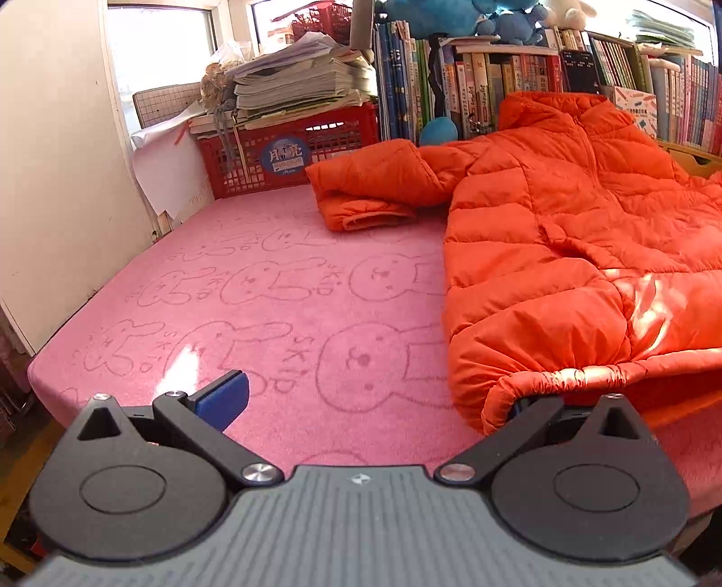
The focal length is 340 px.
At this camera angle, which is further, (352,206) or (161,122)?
(161,122)

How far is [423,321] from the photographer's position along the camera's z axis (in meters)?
0.241

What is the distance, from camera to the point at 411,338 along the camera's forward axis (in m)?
0.227

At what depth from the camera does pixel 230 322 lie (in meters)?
0.276

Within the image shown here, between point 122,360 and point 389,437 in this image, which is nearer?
point 389,437

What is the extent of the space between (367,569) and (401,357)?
18.0 centimetres

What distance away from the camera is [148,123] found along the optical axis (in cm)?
49.5

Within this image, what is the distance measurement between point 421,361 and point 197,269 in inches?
11.79

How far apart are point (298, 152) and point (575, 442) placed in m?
0.647

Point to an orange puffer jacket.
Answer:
[564,235]

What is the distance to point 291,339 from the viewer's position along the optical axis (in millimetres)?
247

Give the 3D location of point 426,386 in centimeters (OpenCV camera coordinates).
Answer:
(3.9, 5.5, 19.2)

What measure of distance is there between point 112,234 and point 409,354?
496 mm

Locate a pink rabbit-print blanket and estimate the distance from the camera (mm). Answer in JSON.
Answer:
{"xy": [271, 289], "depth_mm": 310}

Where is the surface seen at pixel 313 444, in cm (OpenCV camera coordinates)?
(-2.5, 8.3, 17.1)

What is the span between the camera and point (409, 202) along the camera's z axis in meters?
0.370

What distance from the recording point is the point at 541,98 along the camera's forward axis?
17.44 inches

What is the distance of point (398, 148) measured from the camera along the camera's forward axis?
35.7cm

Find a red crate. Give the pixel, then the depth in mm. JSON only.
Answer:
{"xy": [280, 154], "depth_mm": 613}

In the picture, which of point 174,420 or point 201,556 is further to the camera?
point 174,420
